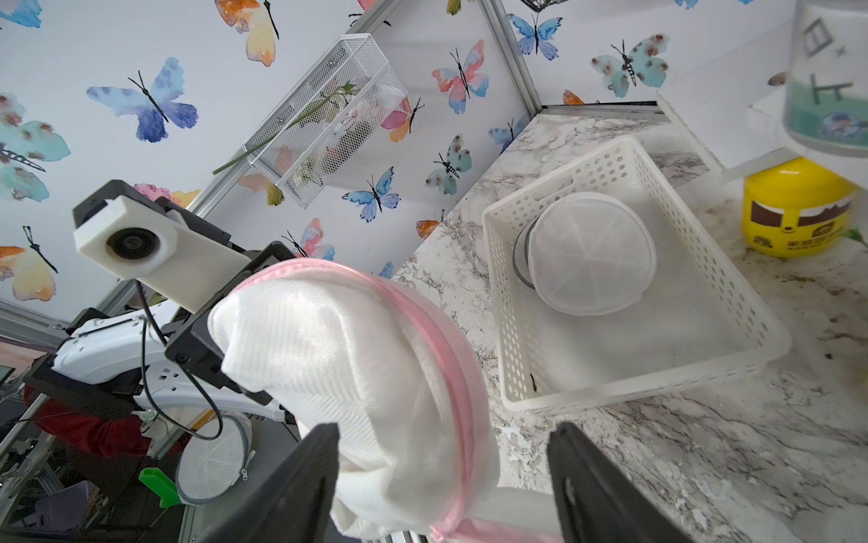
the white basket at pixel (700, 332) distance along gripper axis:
21.4 centimetres
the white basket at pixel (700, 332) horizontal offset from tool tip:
29.3 centimetres to the right
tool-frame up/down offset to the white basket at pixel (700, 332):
12.2 centimetres down
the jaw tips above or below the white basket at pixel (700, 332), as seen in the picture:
below
